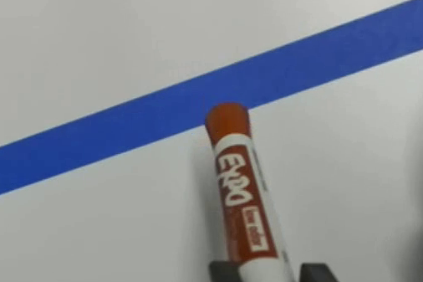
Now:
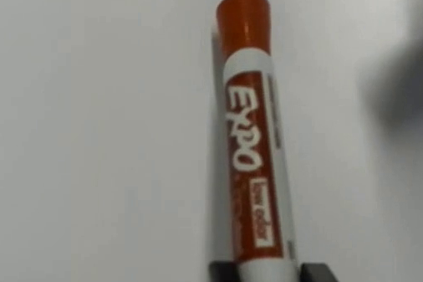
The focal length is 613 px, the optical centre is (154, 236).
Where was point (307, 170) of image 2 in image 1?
out of view
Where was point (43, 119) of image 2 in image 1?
out of view
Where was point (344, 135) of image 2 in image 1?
out of view
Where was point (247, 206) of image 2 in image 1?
moved
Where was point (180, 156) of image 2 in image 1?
out of view
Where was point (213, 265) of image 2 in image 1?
on the gripper
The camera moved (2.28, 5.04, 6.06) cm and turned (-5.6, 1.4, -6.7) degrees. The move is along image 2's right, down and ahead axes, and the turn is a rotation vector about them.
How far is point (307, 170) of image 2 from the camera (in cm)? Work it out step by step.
In image 1: out of view, so can't triangulate
Depth: about 22.0 cm
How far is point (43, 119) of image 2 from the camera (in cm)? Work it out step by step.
In image 1: out of view, so can't triangulate
Depth: about 23.9 cm
